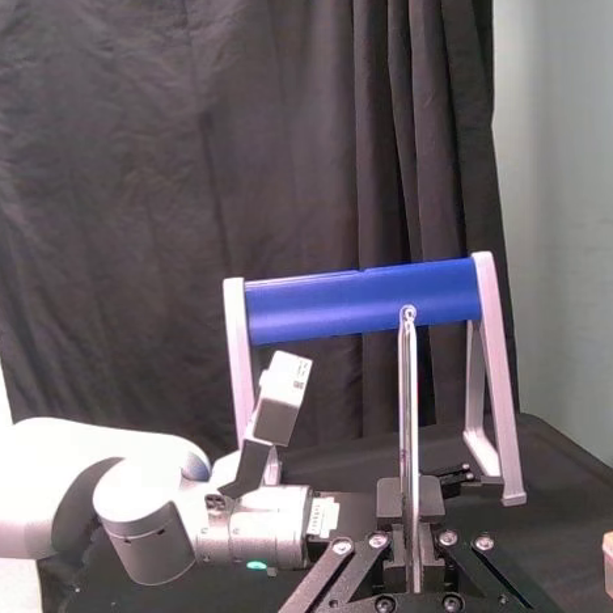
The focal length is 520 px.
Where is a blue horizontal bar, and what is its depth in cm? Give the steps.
Pixel: (352, 301)
Edge pixels: (248, 314), (477, 287)
Size in pixels = √((477 − 248)² + (314 − 287)²) = 231 px
Real size ≈ 25.5 cm
Distance from the camera = focal length × real size / size in pixels = 520 × 25.5 / 231 = 57.4 cm
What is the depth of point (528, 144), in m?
1.228
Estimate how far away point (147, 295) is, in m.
1.300
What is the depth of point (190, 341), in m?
1.303
